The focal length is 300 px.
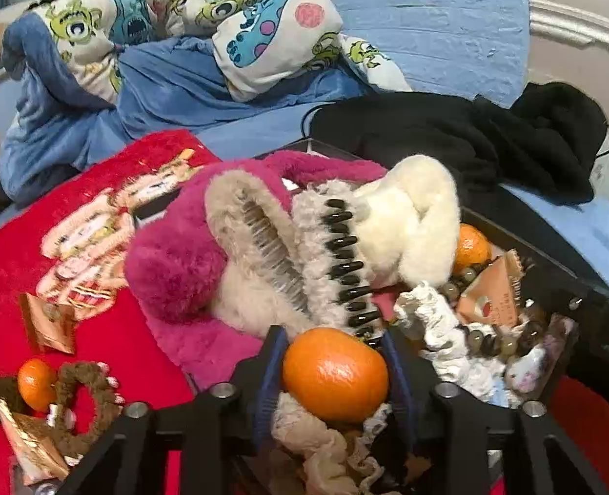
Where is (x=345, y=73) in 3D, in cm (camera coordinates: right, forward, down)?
(10.8, 75.1, -50.1)

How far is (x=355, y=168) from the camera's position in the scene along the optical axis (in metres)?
0.232

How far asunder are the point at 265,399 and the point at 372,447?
0.132 ft

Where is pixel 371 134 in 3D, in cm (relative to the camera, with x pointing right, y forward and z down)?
(7.8, 33.3, -13.6)

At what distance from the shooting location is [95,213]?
352 millimetres

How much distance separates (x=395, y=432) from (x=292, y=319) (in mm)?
73

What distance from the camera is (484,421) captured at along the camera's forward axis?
60mm

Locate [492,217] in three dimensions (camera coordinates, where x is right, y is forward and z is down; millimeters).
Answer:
(185, 252, -31)

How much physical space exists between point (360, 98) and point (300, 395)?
417mm

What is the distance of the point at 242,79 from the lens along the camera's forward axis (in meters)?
0.671

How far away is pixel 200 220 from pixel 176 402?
0.340 ft

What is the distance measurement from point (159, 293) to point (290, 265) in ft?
0.220

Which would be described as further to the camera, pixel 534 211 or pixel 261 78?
pixel 261 78

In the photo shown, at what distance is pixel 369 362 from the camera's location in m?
0.090

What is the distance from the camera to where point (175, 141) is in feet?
1.706

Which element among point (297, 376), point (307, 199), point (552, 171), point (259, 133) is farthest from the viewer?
point (259, 133)

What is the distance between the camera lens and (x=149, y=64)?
0.614m

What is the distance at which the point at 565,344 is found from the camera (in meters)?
0.106

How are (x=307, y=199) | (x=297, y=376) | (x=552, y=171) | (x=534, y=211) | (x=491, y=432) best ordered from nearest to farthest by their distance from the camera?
1. (x=491, y=432)
2. (x=297, y=376)
3. (x=307, y=199)
4. (x=534, y=211)
5. (x=552, y=171)

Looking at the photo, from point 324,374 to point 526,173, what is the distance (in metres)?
0.368

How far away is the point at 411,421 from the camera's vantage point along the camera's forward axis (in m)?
0.065

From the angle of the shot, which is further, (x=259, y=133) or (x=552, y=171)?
(x=259, y=133)

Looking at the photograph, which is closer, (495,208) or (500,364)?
(500,364)
